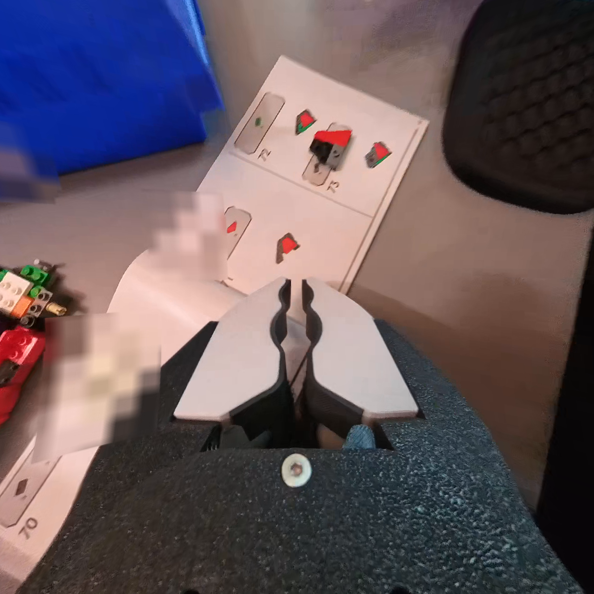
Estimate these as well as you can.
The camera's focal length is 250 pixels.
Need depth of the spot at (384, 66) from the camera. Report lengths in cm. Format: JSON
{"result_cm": 19.9}
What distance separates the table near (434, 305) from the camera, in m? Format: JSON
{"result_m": 0.166}
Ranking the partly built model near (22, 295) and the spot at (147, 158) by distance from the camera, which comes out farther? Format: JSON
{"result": "spot at (147, 158)"}
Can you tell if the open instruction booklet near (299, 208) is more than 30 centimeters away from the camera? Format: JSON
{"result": false}
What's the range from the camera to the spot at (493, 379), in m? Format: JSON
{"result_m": 0.159}
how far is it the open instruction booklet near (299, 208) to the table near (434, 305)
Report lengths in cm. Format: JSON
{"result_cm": 11.3}
